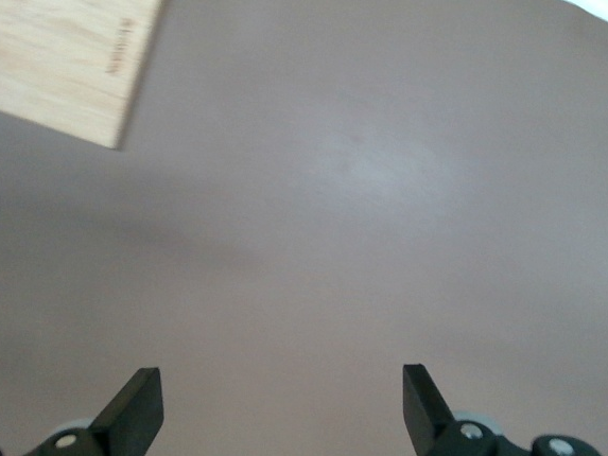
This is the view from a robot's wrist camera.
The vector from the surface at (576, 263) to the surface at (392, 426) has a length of 37.9 centimetres.
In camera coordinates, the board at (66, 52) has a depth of 49.1 centimetres.
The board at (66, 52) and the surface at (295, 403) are 55.3 centimetres apart.
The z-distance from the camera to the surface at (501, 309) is 61.8 centimetres.
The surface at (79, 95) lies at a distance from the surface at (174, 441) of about 48.4 centimetres.
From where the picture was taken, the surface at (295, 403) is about 60.2 centimetres away.
